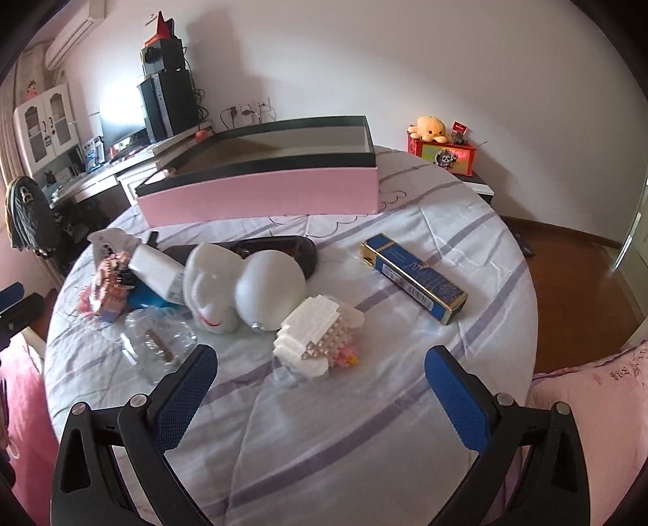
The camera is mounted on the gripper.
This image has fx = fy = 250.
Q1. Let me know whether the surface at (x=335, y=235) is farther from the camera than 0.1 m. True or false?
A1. True

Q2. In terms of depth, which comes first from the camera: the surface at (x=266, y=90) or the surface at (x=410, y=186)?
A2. The surface at (x=410, y=186) is nearer.

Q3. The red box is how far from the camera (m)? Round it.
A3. It's 0.98 m away.

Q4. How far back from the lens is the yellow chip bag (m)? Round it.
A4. I'd need a view that shows the yellow chip bag, and this one doesn't.

